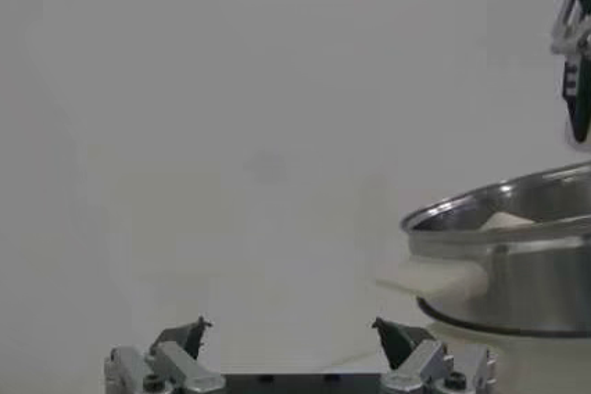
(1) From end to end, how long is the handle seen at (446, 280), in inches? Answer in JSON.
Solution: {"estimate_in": 3.2}
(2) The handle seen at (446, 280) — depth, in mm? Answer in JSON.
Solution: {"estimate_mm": 307}
